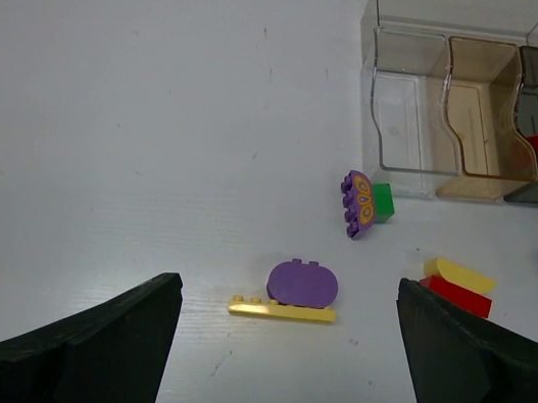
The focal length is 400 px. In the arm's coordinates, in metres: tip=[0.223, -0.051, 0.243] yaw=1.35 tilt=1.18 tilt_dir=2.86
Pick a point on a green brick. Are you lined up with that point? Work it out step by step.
Green brick: pixel (381, 202)
Going straight down, the gripper lands at: (258, 329)
Error right in the image ≈ 0.112 m
Error up in the image ≈ 0.121 m
Image right, in the arm's axes = (cos(yaw), sin(yaw)) = (cos(1.35), sin(1.35)) = (0.219, 0.976)
Image up, in the arm's axes = (-sin(yaw), cos(yaw)) = (-0.976, 0.219)
Move = error right × image right + error up × image up = 0.112 × (0.219, 0.976) + 0.121 × (-0.976, 0.219) = (-0.094, 0.136) m
Target = tip + move = (0.223, -0.051) + (-0.094, 0.136) = (0.129, 0.085) m
Length of the move = √((-0.094)² + 0.136²) = 0.165 m
Lined up (within 0.02 m)? 0.165 ≥ 0.02, so no
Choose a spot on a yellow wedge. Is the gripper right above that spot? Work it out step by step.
Yellow wedge: pixel (459, 274)
Going straight down, the gripper lands at: (258, 329)
Error right in the image ≈ 0.188 m
Error up in the image ≈ 0.052 m
Image right, in the arm's axes = (cos(yaw), sin(yaw)) = (cos(1.35), sin(1.35)) = (0.219, 0.976)
Image up, in the arm's axes = (-sin(yaw), cos(yaw)) = (-0.976, 0.219)
Move = error right × image right + error up × image up = 0.188 × (0.219, 0.976) + 0.052 × (-0.976, 0.219) = (-0.010, 0.195) m
Target = tip + move = (0.223, -0.051) + (-0.010, 0.195) = (0.213, 0.144) m
Length of the move = √((-0.010)² + 0.195²) = 0.195 m
Lined up (within 0.02 m)? 0.195 ≥ 0.02, so no
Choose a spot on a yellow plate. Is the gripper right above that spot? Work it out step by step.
Yellow plate: pixel (284, 310)
Going straight down, the gripper lands at: (258, 329)
Error right in the image ≈ 0.020 m
Error up in the image ≈ 0.015 m
Image right, in the arm's axes = (cos(yaw), sin(yaw)) = (cos(1.35), sin(1.35)) = (0.219, 0.976)
Image up, in the arm's axes = (-sin(yaw), cos(yaw)) = (-0.976, 0.219)
Move = error right × image right + error up × image up = 0.020 × (0.219, 0.976) + 0.015 × (-0.976, 0.219) = (-0.010, 0.023) m
Target = tip + move = (0.223, -0.051) + (-0.010, 0.023) = (0.213, -0.028) m
Length of the move = √((-0.010)² + 0.023²) = 0.025 m
Lined up (within 0.02 m)? 0.025 ≥ 0.02, so no
